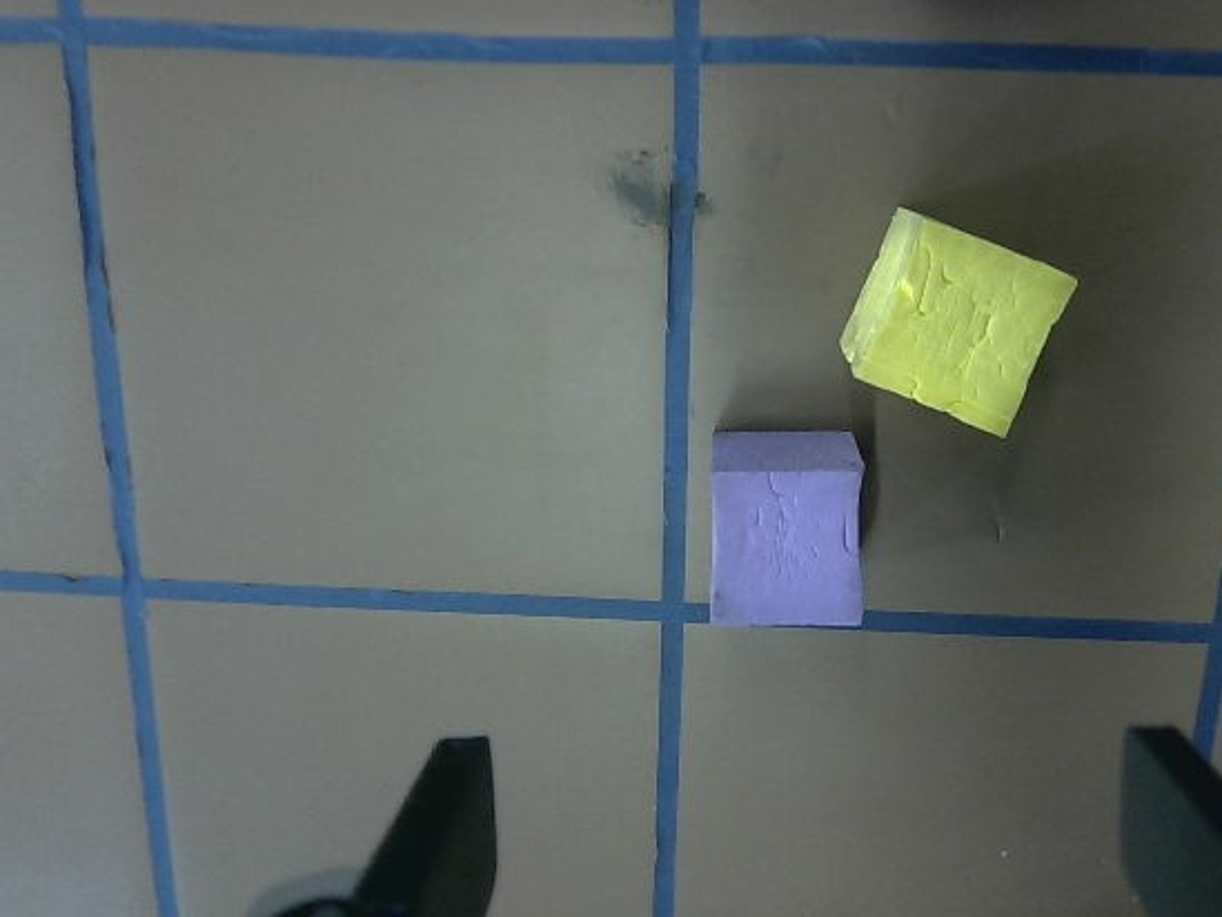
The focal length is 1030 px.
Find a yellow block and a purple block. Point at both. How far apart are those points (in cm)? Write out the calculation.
Yellow block: at (951, 317), depth ≈ 36.1 cm
Purple block: at (784, 484), depth ≈ 37.7 cm
Gap in the image plane ≈ 8.3 cm
Depth gap = 37.7 − 36.1 = 1.6 cm
Distance = √(gap in the image plane² + depth gap²) = √(8.3² + 1.6²) = 8.5 cm
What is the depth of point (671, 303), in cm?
42.1
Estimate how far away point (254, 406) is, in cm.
43.7
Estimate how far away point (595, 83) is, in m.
0.402
